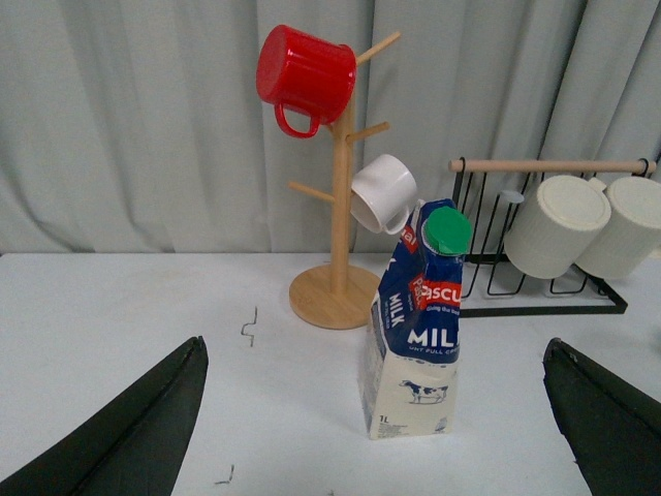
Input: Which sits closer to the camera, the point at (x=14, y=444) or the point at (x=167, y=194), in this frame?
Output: point at (x=14, y=444)
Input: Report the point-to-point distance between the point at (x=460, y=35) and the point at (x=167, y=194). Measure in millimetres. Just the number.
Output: 407
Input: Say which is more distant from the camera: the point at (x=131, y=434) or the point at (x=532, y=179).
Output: point at (x=532, y=179)
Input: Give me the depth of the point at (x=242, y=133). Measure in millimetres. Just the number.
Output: 511
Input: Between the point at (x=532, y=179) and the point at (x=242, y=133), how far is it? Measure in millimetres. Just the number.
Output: 373
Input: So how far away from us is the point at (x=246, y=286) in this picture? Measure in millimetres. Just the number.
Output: 565
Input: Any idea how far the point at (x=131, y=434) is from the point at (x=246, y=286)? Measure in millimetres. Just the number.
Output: 504
